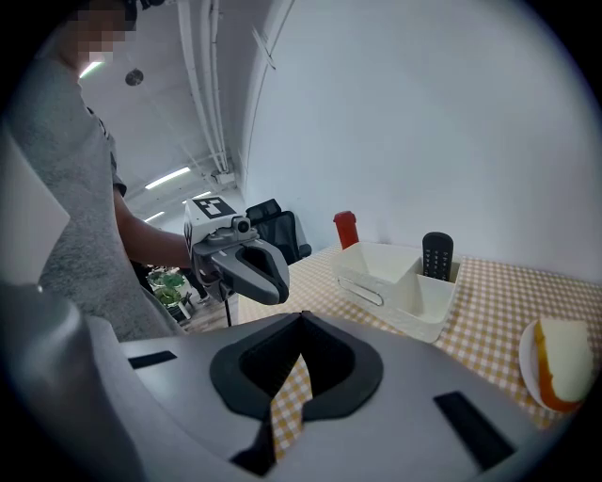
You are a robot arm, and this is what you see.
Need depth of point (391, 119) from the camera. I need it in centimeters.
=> about 31.7 centimeters
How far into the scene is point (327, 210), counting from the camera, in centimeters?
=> about 83.6 centimeters
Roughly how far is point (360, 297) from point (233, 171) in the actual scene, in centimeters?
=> about 500.1 centimeters
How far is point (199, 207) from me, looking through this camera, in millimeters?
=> about 174 millimeters
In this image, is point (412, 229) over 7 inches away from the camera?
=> yep
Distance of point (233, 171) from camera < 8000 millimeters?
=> yep
